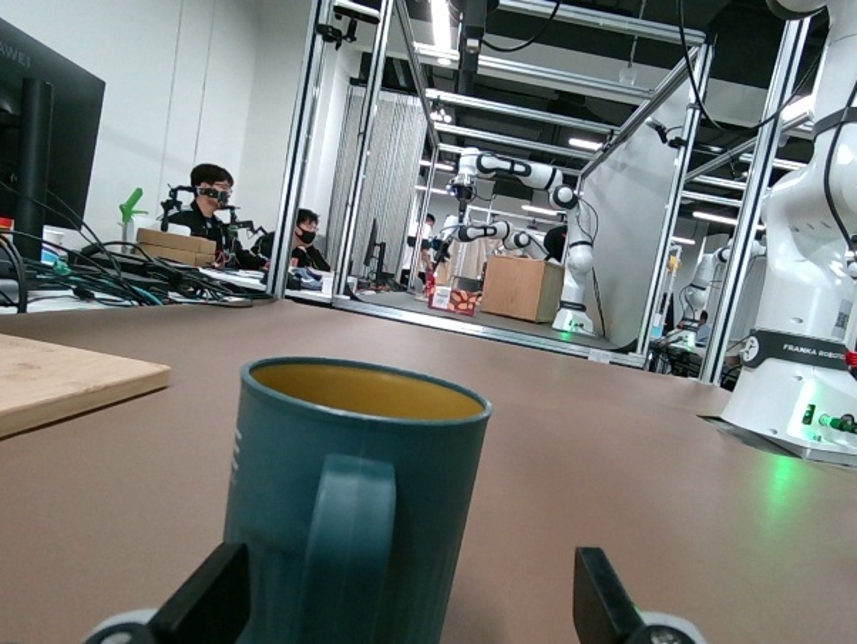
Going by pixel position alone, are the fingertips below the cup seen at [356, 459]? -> Yes.
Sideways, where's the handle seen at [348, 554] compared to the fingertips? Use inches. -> Probably 0.5 inches to the left.
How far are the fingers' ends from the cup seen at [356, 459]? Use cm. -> Around 4.7 centimeters to the cup seen at [356, 459].
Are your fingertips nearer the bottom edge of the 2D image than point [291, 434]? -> Yes.
